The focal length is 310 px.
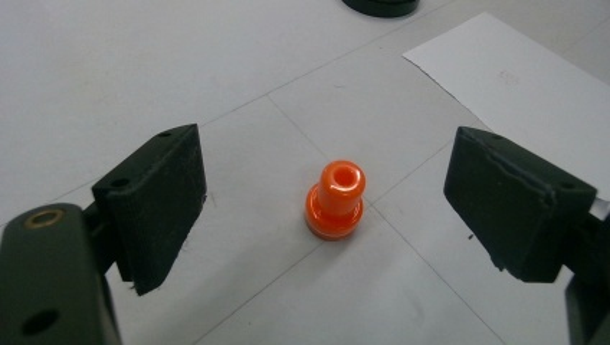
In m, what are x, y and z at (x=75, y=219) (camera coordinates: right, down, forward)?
(-0.047, 0.010, 0.063)

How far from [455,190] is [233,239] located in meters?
0.090

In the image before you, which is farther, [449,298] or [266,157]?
[266,157]

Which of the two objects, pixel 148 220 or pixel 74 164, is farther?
pixel 74 164

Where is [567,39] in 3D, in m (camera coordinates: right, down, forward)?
(0.205, -0.103, 0.240)

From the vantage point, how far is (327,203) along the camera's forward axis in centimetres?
12.5

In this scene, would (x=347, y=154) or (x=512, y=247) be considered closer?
(x=512, y=247)

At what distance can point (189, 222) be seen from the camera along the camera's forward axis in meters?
0.089

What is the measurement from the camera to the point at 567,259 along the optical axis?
0.217 ft

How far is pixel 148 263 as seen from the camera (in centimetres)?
7.0

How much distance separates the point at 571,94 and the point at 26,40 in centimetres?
35.3

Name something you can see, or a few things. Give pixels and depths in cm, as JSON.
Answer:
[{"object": "peg", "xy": [334, 200], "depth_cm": 12.1}]

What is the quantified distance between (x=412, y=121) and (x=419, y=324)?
11.0cm

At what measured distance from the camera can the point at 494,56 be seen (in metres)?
0.222

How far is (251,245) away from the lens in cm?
13.5

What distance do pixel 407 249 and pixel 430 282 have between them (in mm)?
16

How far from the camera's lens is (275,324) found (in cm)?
11.9

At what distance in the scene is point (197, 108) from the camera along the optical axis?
0.572 ft
